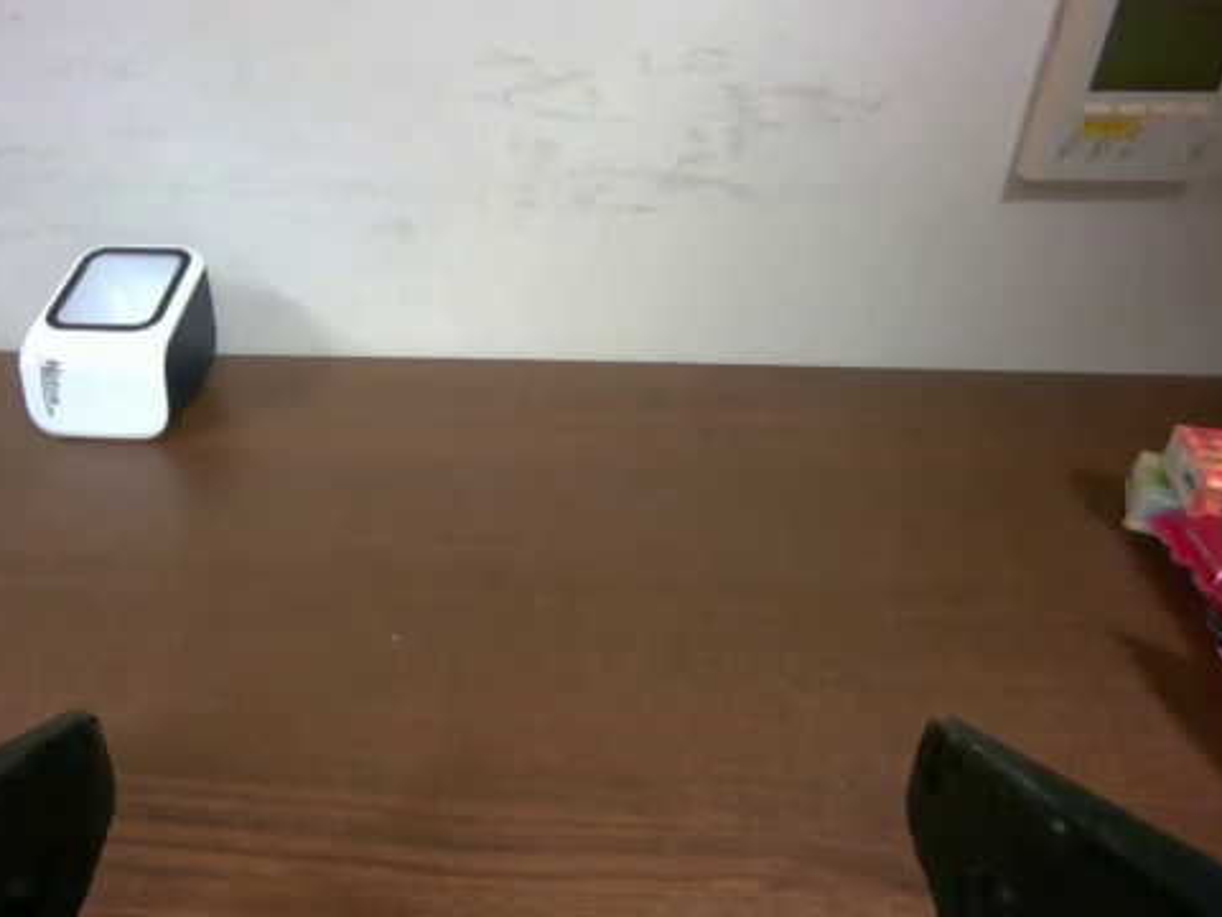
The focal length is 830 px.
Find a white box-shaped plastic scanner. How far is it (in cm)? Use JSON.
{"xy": [120, 334], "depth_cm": 49.3}
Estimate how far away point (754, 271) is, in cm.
59.7
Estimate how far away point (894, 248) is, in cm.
58.6
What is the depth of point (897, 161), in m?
0.557
